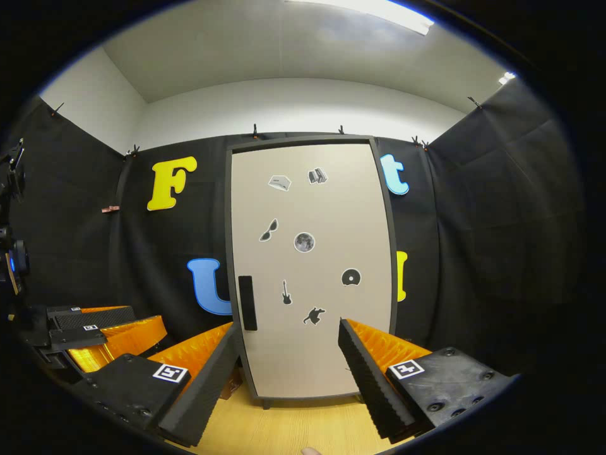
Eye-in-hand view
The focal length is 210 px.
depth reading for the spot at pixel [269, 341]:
39.3 cm
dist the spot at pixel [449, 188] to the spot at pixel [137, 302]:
181.1 cm
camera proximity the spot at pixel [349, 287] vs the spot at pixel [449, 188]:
The spot at pixel [349, 287]
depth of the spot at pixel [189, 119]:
112.7 cm
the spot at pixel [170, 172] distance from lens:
86.5 cm
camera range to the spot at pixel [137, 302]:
70.9 cm
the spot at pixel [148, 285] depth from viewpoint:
74.6 cm
